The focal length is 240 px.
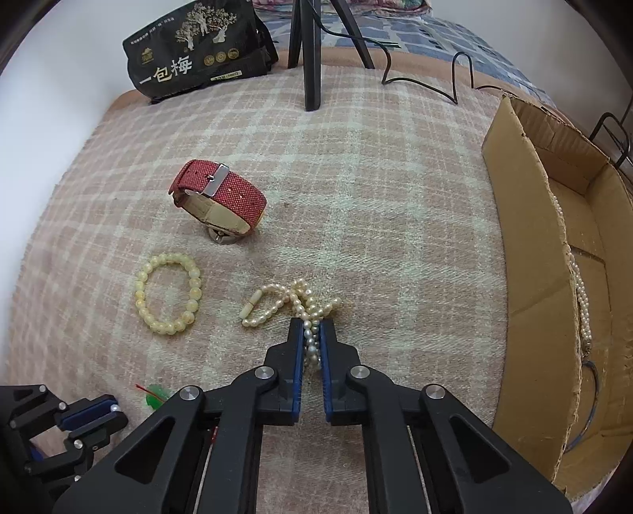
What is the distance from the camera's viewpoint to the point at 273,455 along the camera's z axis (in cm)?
9.4

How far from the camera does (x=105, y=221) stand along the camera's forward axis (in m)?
0.173

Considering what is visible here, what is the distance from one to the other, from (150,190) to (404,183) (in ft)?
0.691

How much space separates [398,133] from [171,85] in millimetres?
333

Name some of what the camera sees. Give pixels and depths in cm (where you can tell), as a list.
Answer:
- watch (219, 201): 10.6 cm
- bracelet (168, 294)
- pearl necklace (282, 299)
- black cable (441, 92)
- cardboard box (526, 253)

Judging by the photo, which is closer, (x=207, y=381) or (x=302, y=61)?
(x=207, y=381)

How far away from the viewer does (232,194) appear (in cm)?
10.9

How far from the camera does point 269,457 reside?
3.68 inches

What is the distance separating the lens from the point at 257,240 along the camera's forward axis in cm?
14.4

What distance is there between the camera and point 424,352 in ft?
0.350

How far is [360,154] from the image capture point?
6.42 inches

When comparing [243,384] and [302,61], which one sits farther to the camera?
[302,61]

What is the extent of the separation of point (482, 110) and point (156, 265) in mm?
351

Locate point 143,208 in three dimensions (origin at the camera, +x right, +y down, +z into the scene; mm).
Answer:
(-146, -47, 171)

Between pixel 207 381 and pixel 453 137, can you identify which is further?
pixel 453 137

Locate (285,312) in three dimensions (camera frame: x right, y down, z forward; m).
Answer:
(-0.013, 0.026, 0.124)

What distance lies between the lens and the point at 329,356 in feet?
0.286

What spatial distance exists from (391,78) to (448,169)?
0.160 m
